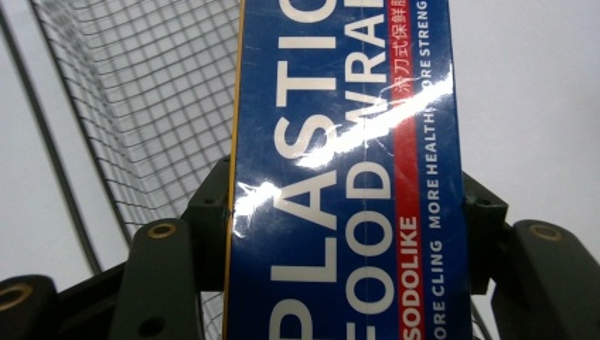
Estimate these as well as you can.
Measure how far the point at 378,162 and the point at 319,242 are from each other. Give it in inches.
approx. 1.0 in
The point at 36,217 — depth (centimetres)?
approx. 24.2 cm
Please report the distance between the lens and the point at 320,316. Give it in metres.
approx. 0.069 m
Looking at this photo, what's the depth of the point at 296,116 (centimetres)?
approx. 8.0 cm
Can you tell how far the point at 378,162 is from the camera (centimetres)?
approx. 7.6 cm
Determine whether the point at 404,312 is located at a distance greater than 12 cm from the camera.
no
